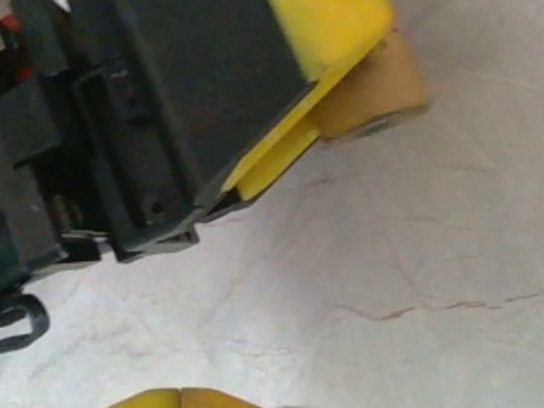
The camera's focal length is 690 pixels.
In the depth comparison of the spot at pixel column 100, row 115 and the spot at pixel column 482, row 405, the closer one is the spot at pixel column 100, row 115.
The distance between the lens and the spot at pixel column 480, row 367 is 208 mm.
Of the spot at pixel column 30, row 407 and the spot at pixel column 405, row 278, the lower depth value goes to the spot at pixel column 405, row 278.
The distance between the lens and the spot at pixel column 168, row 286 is 307 mm.
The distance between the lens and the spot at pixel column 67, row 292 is 367 mm.
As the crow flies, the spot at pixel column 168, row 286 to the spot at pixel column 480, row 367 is 145 mm.
